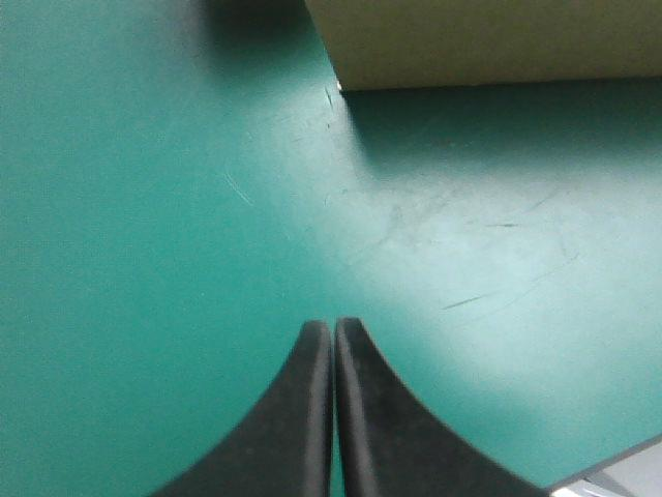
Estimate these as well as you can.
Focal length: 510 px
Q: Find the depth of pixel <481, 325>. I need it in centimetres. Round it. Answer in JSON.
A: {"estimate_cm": 18}
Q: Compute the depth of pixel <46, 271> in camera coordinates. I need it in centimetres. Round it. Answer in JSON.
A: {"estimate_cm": 21}
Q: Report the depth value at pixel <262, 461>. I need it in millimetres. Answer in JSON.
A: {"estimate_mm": 65}
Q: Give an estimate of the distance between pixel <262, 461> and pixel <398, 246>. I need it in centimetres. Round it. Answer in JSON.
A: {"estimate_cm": 13}
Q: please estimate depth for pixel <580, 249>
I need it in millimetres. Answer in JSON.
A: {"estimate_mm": 184}
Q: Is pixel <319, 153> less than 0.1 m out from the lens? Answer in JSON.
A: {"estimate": false}
